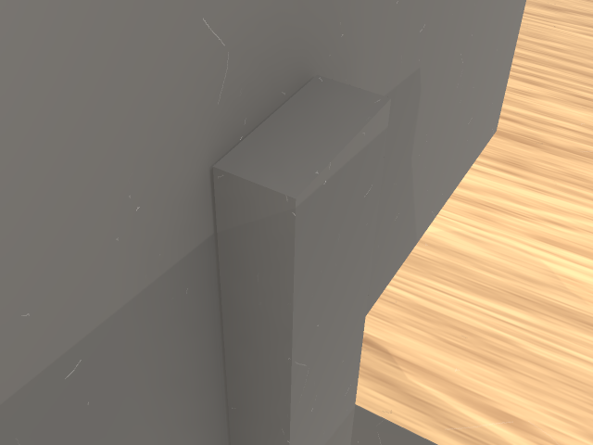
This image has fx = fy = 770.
> From where the camera stands, is the point at (436, 237) or the point at (397, 425) closer?
The point at (397, 425)
> What's the camera depth reading for the point at (122, 255) in centimetres?
~18.0cm
> How far off is the point at (425, 228) from whoever took this picture in centimetres?
~44.1cm
> Depth of the point at (453, 6) from the viewer in centimetres?
~33.8cm
